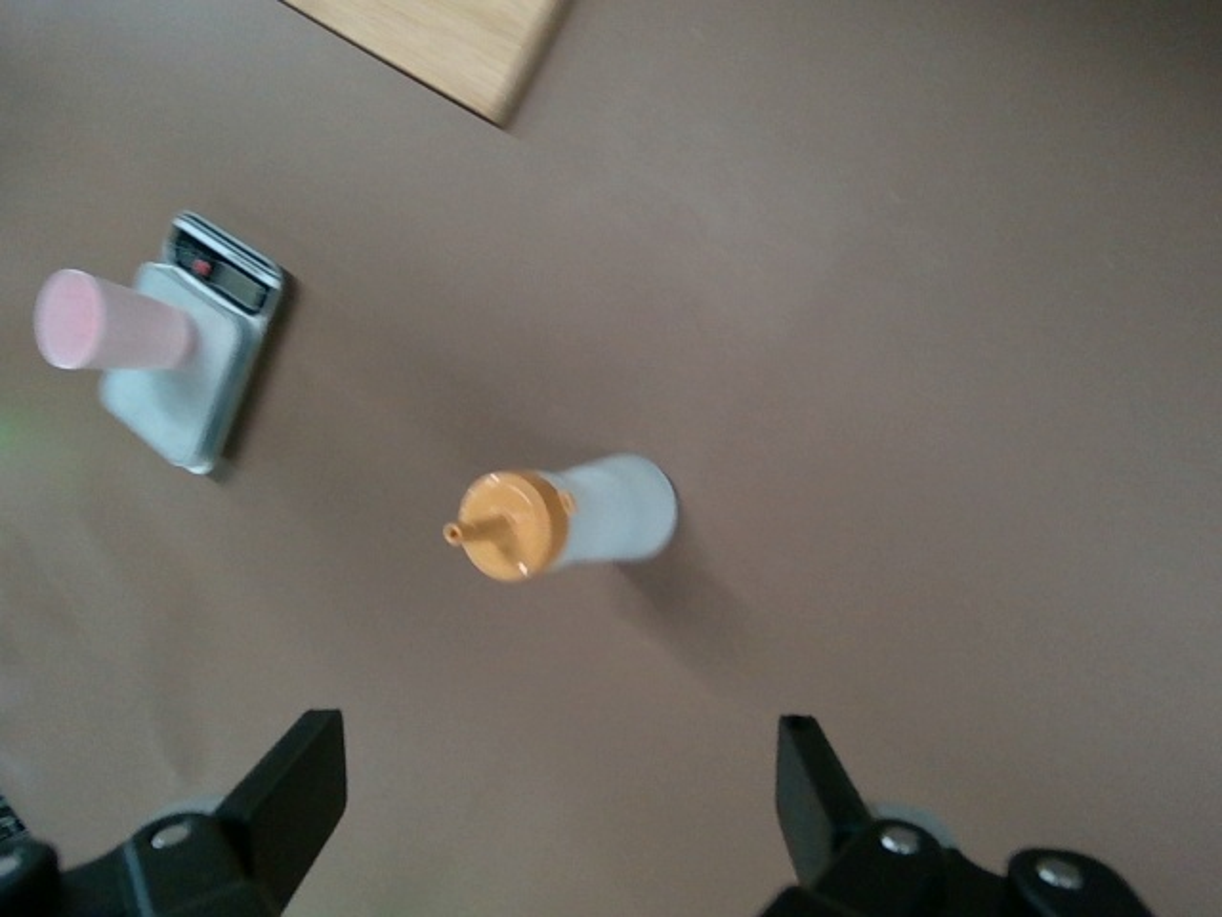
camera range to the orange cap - 14.0 inches
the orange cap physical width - 2.2 inches
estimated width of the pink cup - 2.5 inches
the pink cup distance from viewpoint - 21.7 inches
